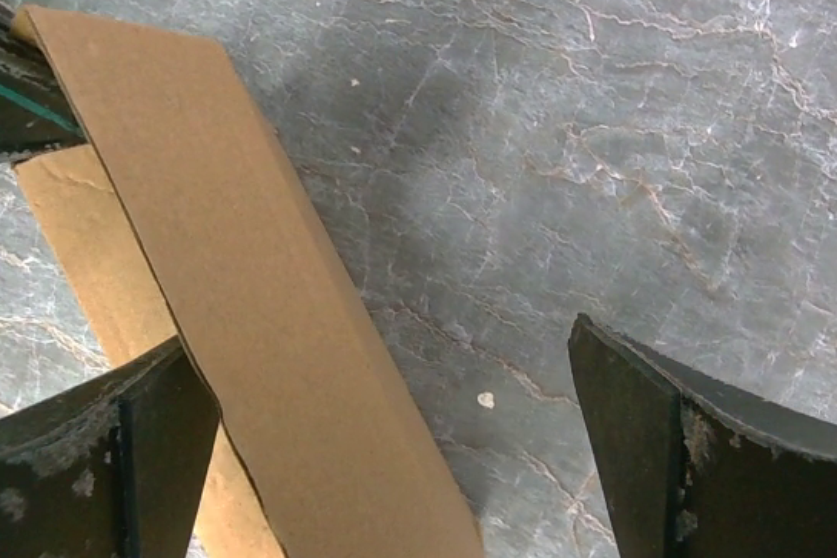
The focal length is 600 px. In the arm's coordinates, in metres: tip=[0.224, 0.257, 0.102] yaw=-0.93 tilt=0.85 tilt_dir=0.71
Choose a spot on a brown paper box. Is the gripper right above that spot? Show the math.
Brown paper box: pixel (337, 517)
Where the gripper would land: (416, 295)
Error right in the image ≈ -0.011 m
Error up in the image ≈ -0.034 m
Image right, in the arm's axes = (cos(yaw), sin(yaw)) = (cos(-0.93), sin(-0.93)) = (0.598, -0.802)
Image up, in the arm's axes = (-sin(yaw), cos(yaw)) = (0.802, 0.598)
Move = error right × image right + error up × image up = -0.011 × (0.598, -0.802) + (-0.034) × (0.802, 0.598) = (-0.034, -0.012) m
Goal = tip + move = (0.224, 0.257) + (-0.034, -0.012) = (0.190, 0.245) m
Length of the move = √((-0.034)² + (-0.012)²) = 0.036 m
Lined up (within 0.02 m)? 0.036 ≥ 0.02, so no
